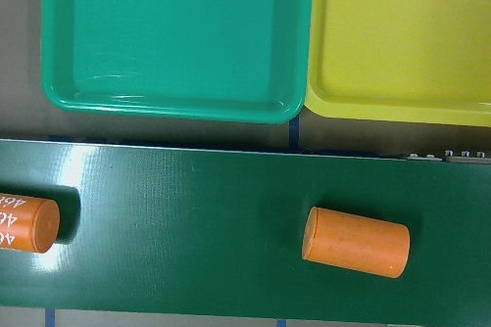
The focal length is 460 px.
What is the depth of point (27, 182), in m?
0.406
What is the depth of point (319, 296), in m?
0.416
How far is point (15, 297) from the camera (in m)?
0.417
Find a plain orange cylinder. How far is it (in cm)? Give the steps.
Pixel: (340, 239)
Endpoints: (305, 232), (408, 253)
Size in pixels = sqrt((408 - 305)**2 + (253 - 232)**2) = 105 px
Physical size ~ 8.7 cm
Depth = focal length * physical size / size in pixels = 460 * 8.7 / 105 = 38.1 cm
